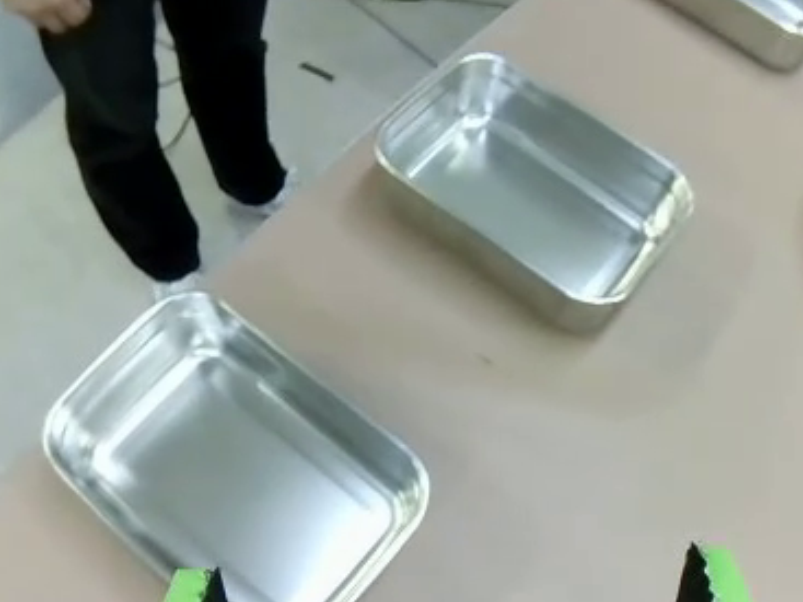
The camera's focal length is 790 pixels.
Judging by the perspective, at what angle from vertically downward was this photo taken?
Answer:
29 deg
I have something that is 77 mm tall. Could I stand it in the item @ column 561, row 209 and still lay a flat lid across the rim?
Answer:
no
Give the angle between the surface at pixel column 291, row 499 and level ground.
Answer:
0 deg
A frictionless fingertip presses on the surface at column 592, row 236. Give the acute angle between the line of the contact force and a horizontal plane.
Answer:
88 deg
